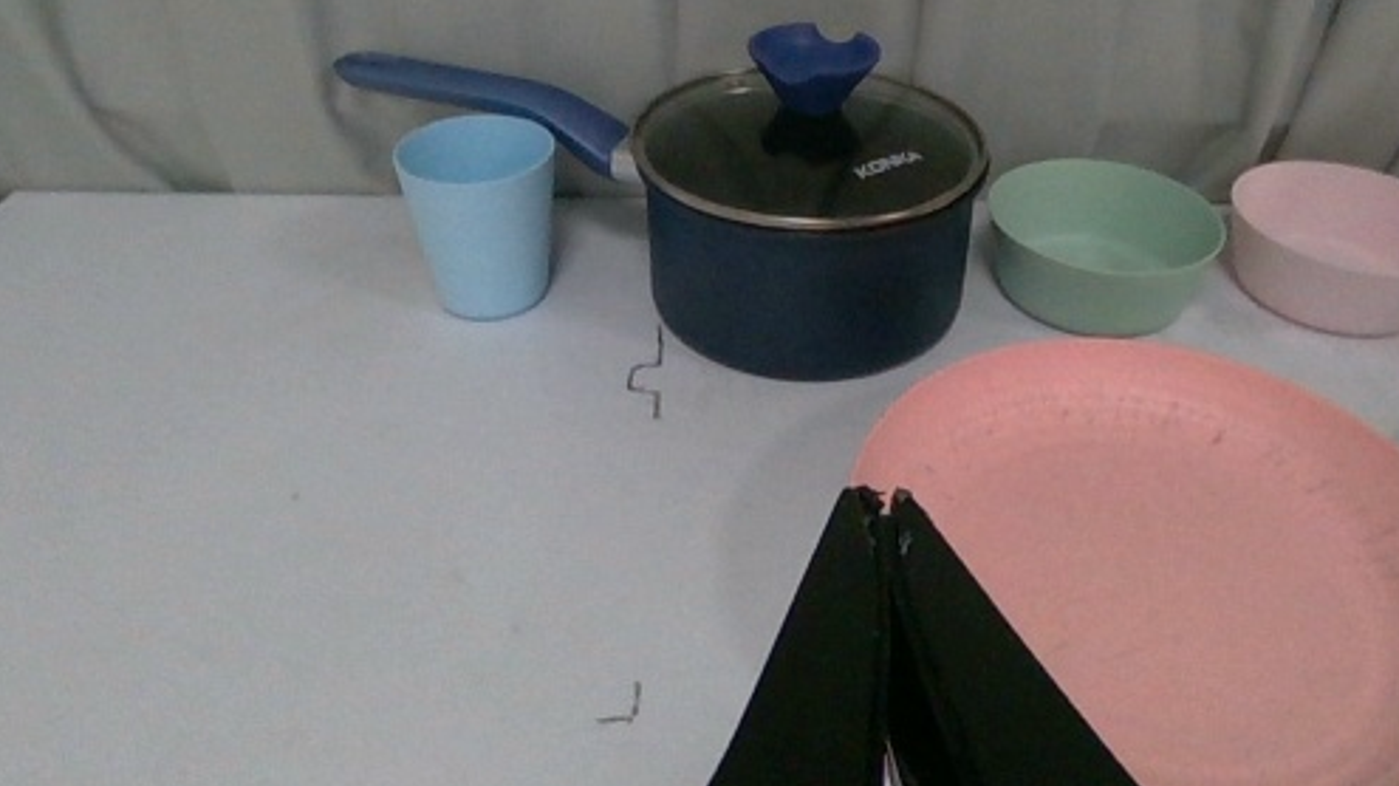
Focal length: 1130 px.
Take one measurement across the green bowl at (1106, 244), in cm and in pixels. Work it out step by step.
Physical span ≈ 11.1 cm
Edge pixels: (996, 247), (1222, 247)
Span in pixels = 1222 − 996 = 226 px
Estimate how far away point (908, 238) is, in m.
0.491
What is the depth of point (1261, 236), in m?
0.567
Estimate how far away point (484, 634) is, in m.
0.401
